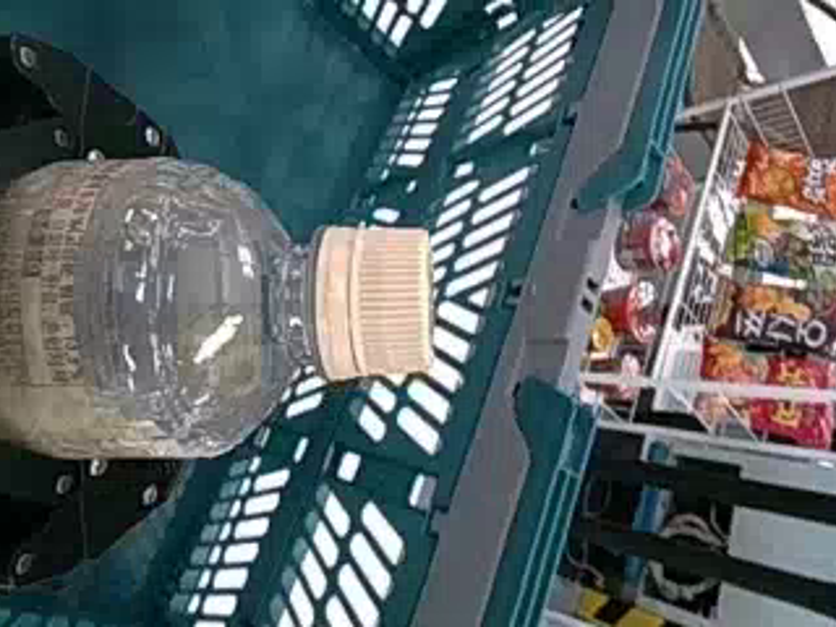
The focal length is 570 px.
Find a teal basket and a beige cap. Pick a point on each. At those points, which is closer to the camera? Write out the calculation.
Teal basket: pixel (380, 515), depth ≈ 23.6 cm
Beige cap: pixel (372, 304), depth ≈ 12.7 cm
Depths: 12.7 < 23.6
Answer: beige cap
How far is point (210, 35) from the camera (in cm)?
35.0
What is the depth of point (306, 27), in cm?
39.5
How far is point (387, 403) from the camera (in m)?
0.266
